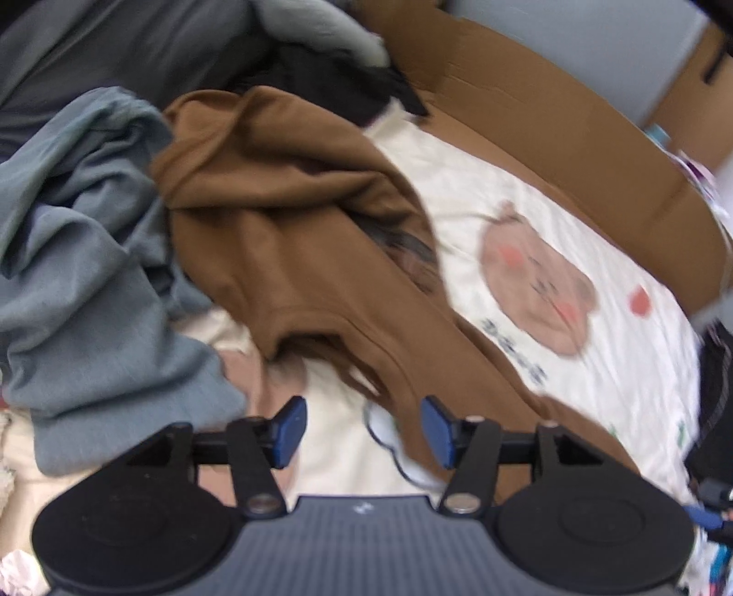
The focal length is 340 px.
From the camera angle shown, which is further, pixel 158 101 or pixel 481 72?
pixel 481 72

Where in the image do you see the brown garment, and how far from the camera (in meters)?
(293, 257), 0.274 meters

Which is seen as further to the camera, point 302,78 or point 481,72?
point 481,72

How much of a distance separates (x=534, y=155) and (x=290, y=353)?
59.0 centimetres

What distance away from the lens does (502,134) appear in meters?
0.554

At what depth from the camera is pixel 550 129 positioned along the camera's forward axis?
0.483 m

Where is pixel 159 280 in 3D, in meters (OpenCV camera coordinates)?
(-0.181, -0.038, 0.260)

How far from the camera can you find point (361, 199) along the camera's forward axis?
0.300 meters

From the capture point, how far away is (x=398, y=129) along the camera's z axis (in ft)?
1.503

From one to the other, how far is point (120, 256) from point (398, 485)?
0.293m

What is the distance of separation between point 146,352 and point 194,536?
0.806ft

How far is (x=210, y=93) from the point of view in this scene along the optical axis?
281mm

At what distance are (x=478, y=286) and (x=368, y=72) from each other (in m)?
0.323

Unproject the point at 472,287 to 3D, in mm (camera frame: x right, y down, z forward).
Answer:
(126, -41, 375)

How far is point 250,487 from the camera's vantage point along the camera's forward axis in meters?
0.064

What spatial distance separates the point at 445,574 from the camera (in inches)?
1.61

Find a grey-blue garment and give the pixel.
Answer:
(87, 275)

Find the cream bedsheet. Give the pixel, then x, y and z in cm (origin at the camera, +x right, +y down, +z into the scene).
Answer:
(595,376), at (30.3, 7.0, 36.1)

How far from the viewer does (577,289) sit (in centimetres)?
41.5
